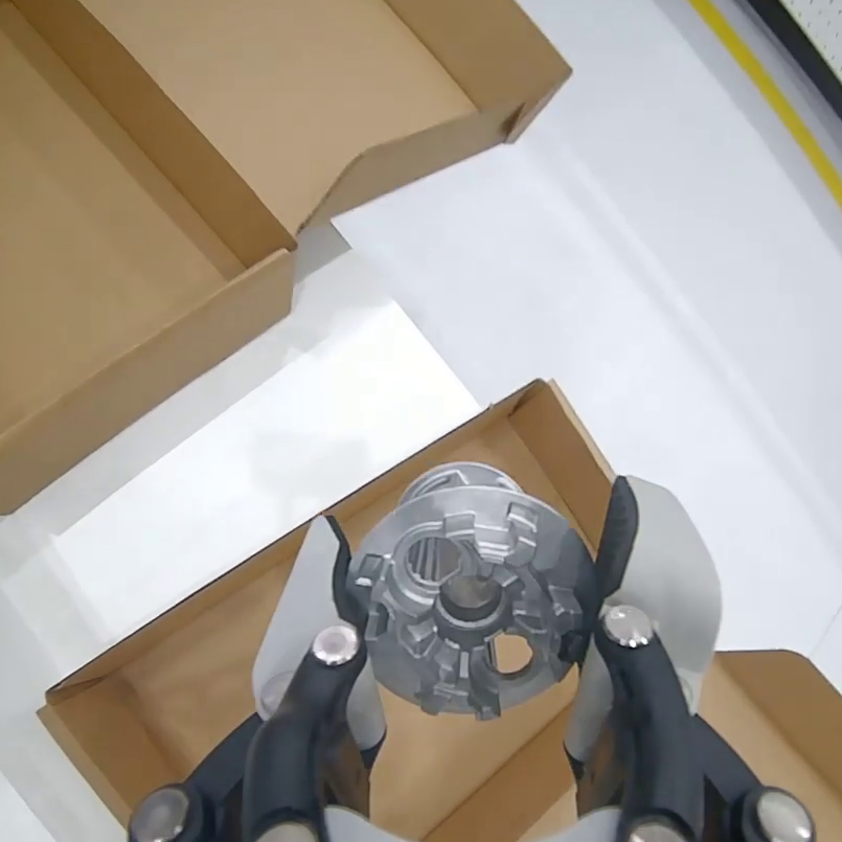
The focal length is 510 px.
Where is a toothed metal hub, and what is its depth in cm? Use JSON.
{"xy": [475, 581], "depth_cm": 11.2}
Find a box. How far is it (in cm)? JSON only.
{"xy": [94, 151], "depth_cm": 29.9}
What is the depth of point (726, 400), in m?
1.14
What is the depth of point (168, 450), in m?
0.30
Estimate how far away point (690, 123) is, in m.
1.24
